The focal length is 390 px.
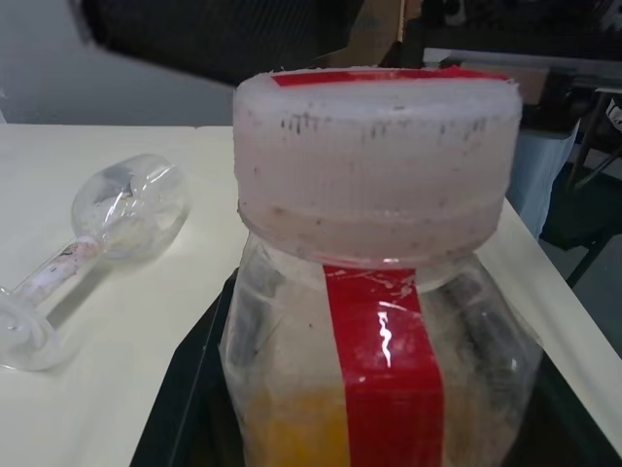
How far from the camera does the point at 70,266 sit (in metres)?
0.24

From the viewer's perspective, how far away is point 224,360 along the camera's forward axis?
65 millimetres

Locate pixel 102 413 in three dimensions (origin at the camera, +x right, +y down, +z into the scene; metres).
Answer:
(-0.108, 0.092, 0.196)

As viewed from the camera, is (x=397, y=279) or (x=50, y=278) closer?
(x=397, y=279)

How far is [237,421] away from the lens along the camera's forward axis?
0.06 metres

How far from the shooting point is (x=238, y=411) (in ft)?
0.21

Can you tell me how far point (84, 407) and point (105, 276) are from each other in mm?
110

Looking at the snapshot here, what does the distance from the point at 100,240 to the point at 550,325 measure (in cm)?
31.0

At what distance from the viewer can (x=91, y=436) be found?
0.608 feet

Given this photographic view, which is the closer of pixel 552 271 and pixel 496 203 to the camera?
pixel 496 203

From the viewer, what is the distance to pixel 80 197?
28.0cm

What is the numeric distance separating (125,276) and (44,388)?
95 mm

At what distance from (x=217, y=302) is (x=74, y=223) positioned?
25.3 centimetres

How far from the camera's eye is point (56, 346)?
21.2 centimetres

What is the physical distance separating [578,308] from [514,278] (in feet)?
0.14

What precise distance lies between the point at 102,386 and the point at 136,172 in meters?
0.16

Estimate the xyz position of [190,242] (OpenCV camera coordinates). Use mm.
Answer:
(-101, 6, 323)

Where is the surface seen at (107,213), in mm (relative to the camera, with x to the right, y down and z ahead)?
(-148, -16, 278)

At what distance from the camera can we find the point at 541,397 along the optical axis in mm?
63

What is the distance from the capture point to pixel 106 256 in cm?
28.1

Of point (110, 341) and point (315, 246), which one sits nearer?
point (315, 246)
